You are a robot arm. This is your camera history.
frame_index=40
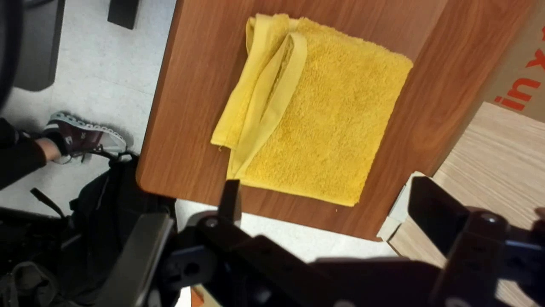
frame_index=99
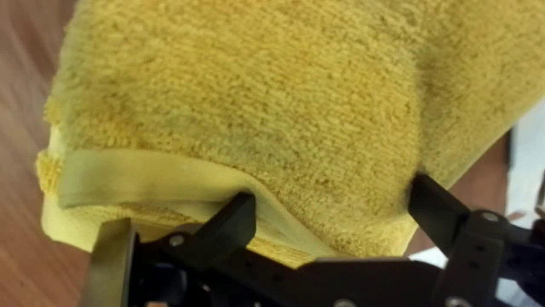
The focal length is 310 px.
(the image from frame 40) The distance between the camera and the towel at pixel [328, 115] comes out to 0.344 metres.
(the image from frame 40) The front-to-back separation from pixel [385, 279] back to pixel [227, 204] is 0.044 metres.
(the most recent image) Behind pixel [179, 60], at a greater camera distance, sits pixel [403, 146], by 0.024 metres.
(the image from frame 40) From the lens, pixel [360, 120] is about 0.359 metres away.
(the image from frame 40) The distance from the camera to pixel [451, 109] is 0.399 metres.
